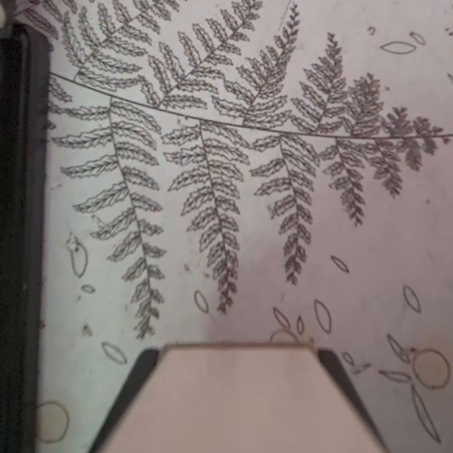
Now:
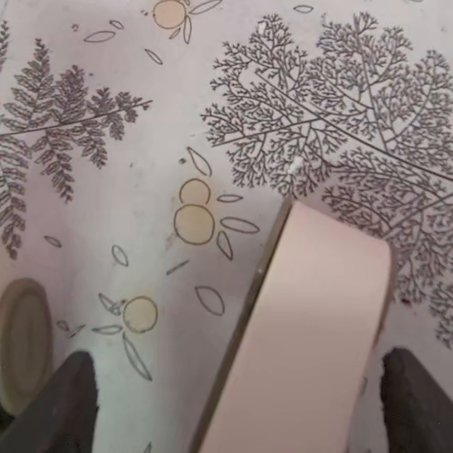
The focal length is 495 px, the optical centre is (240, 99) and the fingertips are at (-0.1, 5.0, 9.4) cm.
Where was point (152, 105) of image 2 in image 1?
out of view
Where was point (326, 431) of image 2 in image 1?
out of view
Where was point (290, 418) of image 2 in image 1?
out of view
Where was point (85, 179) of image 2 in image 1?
[377, 204]
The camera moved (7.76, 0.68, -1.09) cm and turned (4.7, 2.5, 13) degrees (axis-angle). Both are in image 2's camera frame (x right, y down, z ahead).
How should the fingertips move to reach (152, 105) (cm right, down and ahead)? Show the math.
In image 1: out of view, so can't triangulate
Depth ≈ 14.2 cm
Right of the camera = (x - centre x) × depth / focal length = (152 - 240) × 14.2 / 495 = -2.5 cm
Down from the camera = (y - centre y) × depth / focal length = (105 - 99) × 14.2 / 495 = 0.2 cm
Offset = (right, down, depth) - fingertips = (-2.5, 0.2, 14.2) - (-0.1, 5.0, 9.4) = (-2.4, -4.8, 4.8) cm
Would the fingertips close on that exact spot? no
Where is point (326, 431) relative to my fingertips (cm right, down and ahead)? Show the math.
In image 1: out of view, so can't triangulate
Depth ≈ 8.3 cm
Right of the camera ≈ 1.4 cm
Down from the camera ≈ 5.2 cm
Offset = (right, down, depth) - fingertips = (1.4, 5.2, 8.3) - (-0.1, 5.0, 9.4) = (1.5, 0.2, -1.1) cm
Would the fingertips close on that exact spot? yes
